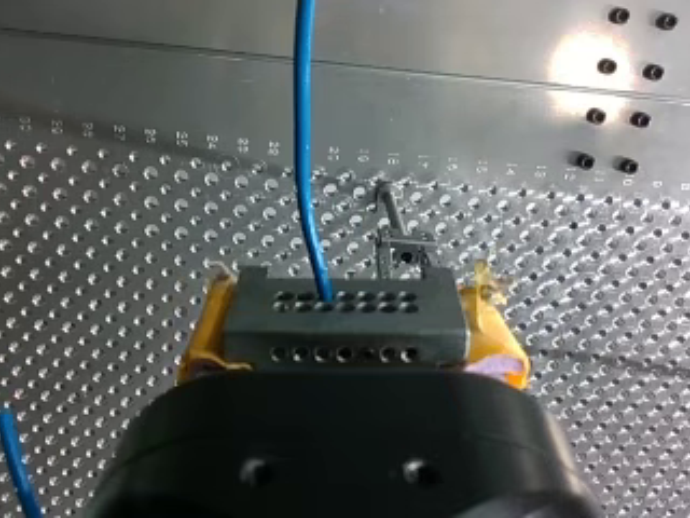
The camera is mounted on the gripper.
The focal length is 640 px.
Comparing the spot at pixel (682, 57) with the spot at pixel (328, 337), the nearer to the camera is the spot at pixel (328, 337).
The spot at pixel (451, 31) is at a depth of 0.403 m.
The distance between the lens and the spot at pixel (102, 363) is 0.484 m.
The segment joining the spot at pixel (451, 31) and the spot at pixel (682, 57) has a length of 0.148 m.
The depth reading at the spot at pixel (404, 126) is 0.424 m.
